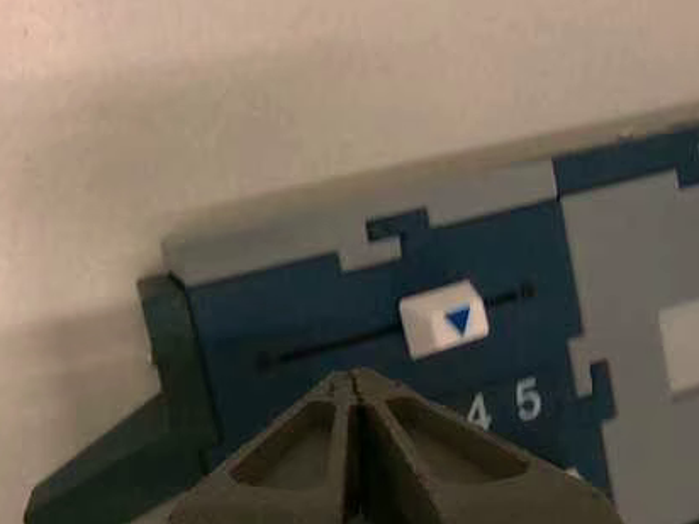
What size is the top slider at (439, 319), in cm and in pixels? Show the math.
Real size ≈ 2.0 cm
Edges: (404, 330), (484, 306)
Size in pixels = sqrt((484 - 404)^2 + (330 - 306)^2) = 84 px
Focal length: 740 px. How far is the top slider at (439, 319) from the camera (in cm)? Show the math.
Distance from the camera = focal length * real size / size in pixels = 740 * 2.0 / 84 = 17.6 cm
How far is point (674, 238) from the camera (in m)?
0.200
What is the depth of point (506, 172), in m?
0.186
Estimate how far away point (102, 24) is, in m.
0.242
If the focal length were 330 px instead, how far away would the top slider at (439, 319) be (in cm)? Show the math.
Distance from the camera = focal length * real size / size in pixels = 330 * 2.0 / 84 = 7.9 cm
